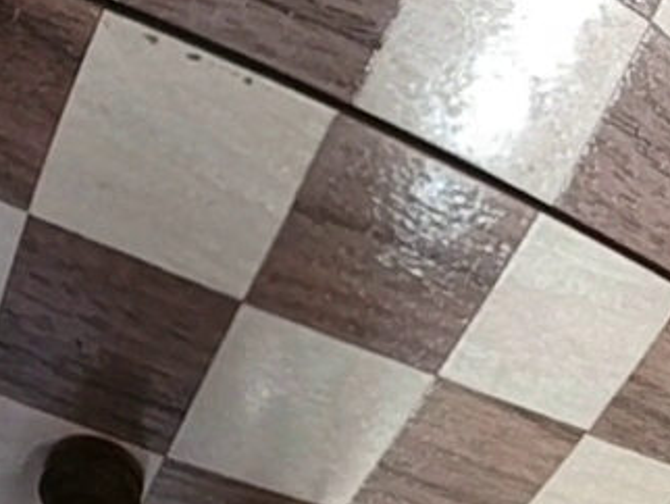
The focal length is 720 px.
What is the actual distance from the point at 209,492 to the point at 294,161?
0.055m

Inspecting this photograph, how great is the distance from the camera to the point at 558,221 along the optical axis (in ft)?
0.311

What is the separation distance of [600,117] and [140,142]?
0.059 meters

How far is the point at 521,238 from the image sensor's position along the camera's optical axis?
0.095m

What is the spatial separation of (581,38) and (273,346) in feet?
0.190

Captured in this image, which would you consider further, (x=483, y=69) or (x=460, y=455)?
(x=460, y=455)

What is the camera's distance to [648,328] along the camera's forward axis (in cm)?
10.4

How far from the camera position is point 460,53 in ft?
0.276

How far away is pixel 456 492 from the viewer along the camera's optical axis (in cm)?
11.3

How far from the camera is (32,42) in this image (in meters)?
0.077

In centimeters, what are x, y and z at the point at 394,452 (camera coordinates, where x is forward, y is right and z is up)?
(10.8, 0.9, -3.1)

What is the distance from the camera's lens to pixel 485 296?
0.098 meters

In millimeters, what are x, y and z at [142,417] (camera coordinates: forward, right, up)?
(100, -28, -24)

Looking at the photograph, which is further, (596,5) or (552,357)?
(552,357)

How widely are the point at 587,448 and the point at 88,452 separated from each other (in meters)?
0.080

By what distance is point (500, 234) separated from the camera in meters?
0.094

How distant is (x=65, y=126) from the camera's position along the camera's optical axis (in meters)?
0.082

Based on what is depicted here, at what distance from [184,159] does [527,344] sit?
0.182 ft

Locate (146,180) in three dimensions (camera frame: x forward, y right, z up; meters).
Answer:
(0.086, -0.023, 0.009)
